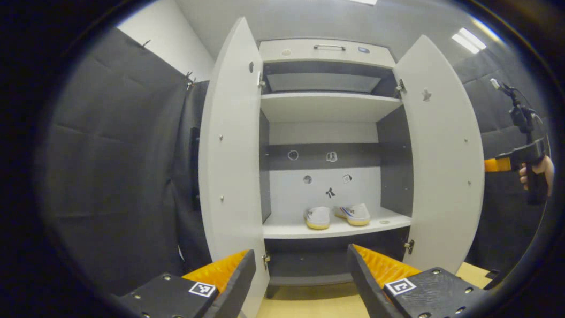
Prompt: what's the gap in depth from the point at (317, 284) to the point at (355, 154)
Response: 30.8 centimetres

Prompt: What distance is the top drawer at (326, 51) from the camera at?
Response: 52.0 centimetres

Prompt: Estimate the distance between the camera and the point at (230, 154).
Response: 30.0 centimetres

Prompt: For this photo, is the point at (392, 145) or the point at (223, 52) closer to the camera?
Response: The point at (223, 52)

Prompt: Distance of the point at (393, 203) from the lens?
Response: 57.5 centimetres

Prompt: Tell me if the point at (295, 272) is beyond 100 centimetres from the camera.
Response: No

